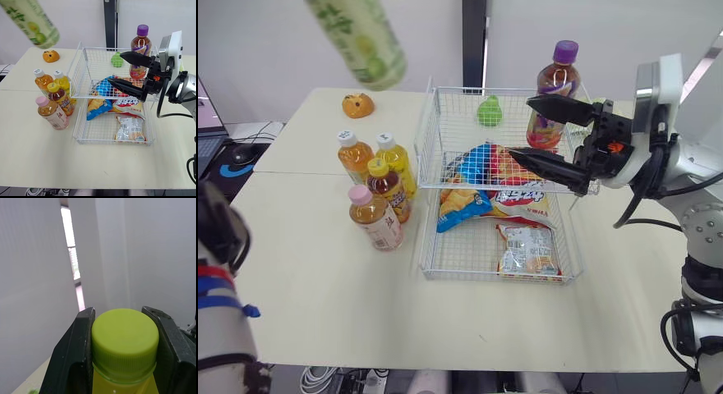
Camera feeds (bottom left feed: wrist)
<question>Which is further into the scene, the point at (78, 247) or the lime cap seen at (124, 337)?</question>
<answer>The point at (78, 247)</answer>
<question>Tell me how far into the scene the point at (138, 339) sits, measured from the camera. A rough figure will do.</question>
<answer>7 cm</answer>
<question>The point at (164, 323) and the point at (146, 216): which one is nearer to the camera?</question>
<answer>The point at (164, 323)</answer>
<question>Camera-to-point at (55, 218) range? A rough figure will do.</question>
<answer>89 cm</answer>
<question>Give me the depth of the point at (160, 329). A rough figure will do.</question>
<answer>7 cm</answer>
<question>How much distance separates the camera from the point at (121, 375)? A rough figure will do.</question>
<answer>7 cm</answer>
